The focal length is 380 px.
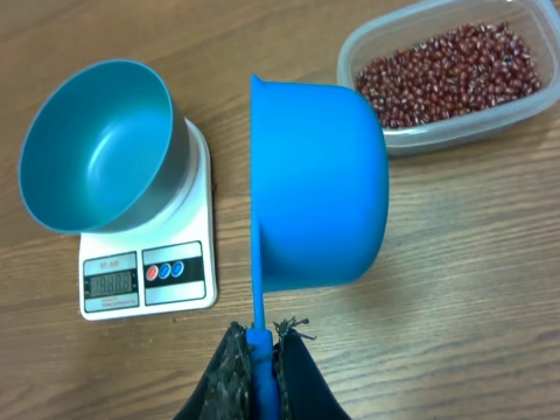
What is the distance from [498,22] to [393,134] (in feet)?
0.456

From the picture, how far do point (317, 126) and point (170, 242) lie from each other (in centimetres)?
29.6

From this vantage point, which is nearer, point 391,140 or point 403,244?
point 391,140

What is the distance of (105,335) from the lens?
38.8 cm

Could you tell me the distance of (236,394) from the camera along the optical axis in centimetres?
6.1

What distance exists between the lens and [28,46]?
1.882 ft

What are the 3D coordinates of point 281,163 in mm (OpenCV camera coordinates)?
(0, -12, 100)

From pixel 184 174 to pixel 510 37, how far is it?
0.298 metres

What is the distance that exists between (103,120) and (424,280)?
0.353m

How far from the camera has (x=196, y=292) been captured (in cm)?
35.4

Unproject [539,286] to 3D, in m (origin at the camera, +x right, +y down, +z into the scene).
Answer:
(0.198, 0.058, 0.290)

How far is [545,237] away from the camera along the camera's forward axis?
29.9 centimetres

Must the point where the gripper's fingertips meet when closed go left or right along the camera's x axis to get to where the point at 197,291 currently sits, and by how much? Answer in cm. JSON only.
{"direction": "left", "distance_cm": 7.5}

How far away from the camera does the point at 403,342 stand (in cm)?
30.6

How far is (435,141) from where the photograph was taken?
28.4 centimetres

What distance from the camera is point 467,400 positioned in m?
0.282

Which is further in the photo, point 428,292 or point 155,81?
point 155,81

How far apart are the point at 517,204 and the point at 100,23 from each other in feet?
1.876

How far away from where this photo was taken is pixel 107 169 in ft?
1.315

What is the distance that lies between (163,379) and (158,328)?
1.89 inches

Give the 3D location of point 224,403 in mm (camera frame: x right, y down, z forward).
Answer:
(-9, 30, 58)

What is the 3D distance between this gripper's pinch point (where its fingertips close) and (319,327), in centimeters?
24.6

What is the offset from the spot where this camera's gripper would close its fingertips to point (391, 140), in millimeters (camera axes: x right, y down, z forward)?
(86, -87, 192)

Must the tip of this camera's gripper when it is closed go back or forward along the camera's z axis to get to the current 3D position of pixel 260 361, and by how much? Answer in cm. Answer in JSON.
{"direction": "back", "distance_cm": 2.1}

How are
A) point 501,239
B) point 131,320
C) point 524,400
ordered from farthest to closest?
point 131,320 > point 501,239 > point 524,400

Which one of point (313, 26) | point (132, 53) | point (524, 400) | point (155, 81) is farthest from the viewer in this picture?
point (132, 53)

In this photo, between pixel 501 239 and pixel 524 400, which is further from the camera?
pixel 501 239
